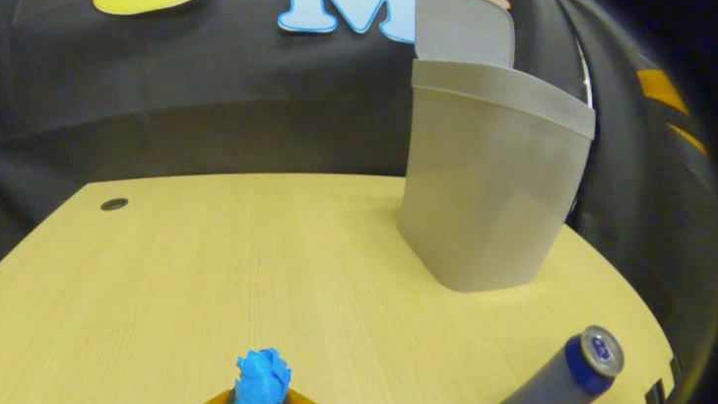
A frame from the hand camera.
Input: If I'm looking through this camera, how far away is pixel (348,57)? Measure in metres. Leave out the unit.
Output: 0.694
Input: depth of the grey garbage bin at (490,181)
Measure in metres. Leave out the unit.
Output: 0.348
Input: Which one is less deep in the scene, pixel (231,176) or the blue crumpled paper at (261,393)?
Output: blue crumpled paper at (261,393)
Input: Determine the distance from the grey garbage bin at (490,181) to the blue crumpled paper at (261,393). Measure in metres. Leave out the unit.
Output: 0.334
